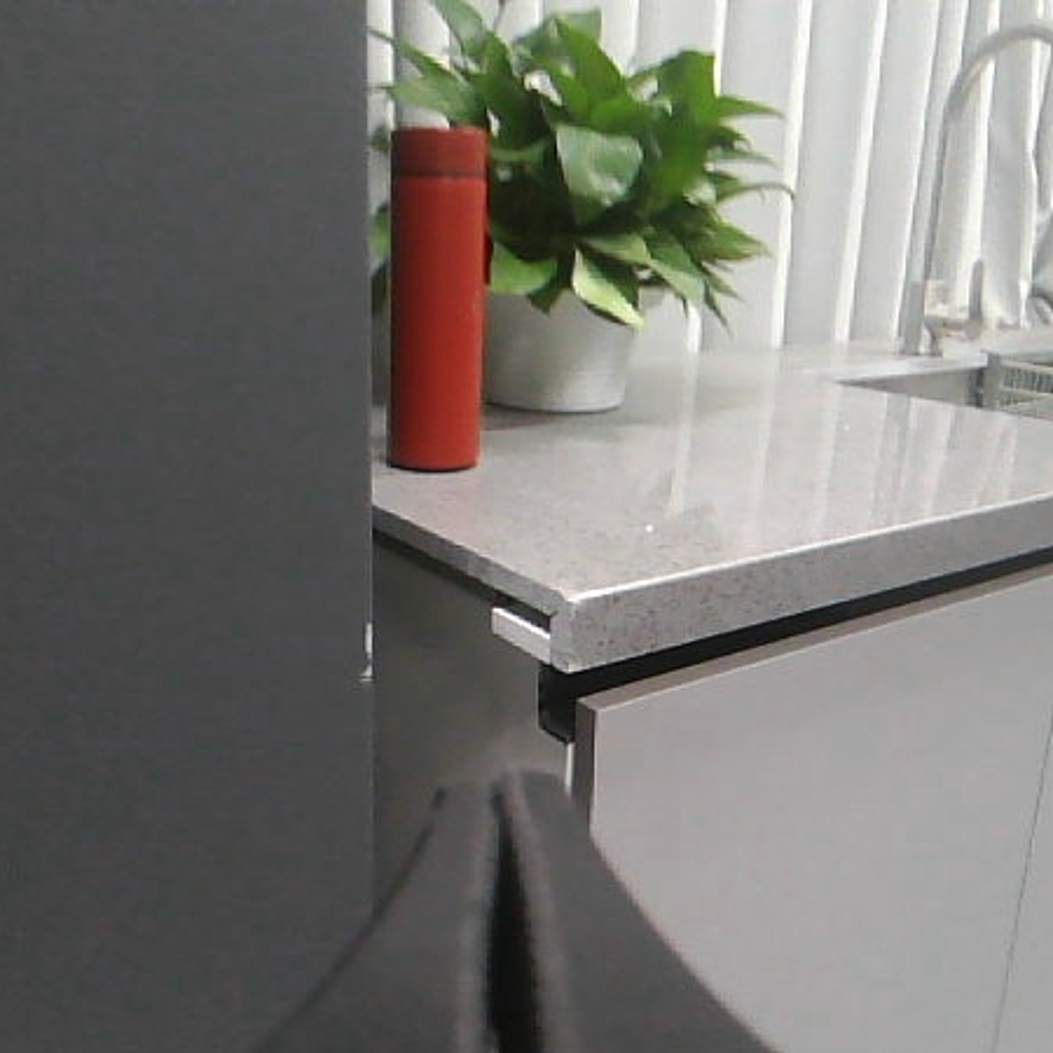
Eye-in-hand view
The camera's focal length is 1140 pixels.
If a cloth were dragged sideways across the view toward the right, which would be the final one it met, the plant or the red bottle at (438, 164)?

the plant

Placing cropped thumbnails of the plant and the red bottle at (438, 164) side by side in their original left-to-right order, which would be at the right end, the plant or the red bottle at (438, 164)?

the plant

